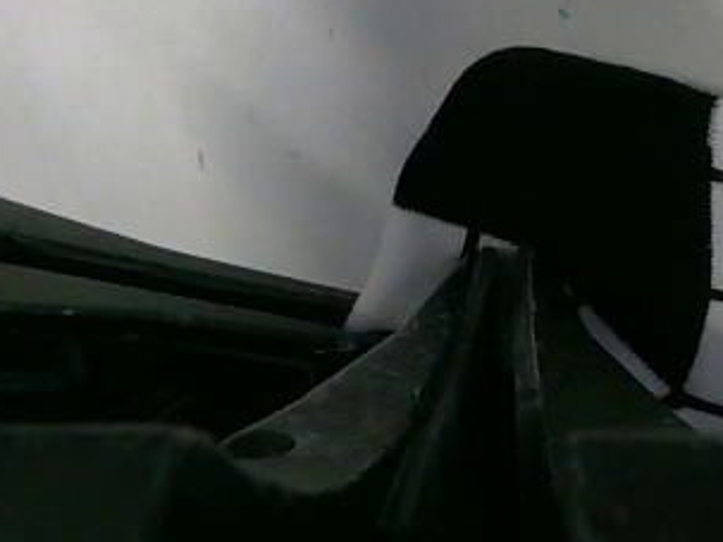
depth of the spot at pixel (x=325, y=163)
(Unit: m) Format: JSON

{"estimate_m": 0.187}

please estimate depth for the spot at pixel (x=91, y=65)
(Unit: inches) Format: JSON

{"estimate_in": 9.6}

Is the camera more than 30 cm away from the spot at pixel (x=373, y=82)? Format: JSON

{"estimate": false}

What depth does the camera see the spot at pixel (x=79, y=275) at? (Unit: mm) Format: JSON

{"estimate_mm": 135}

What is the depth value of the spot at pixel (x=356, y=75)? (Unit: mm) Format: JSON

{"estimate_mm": 173}

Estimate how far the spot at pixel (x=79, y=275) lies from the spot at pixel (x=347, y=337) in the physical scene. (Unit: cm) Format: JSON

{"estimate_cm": 3.7}

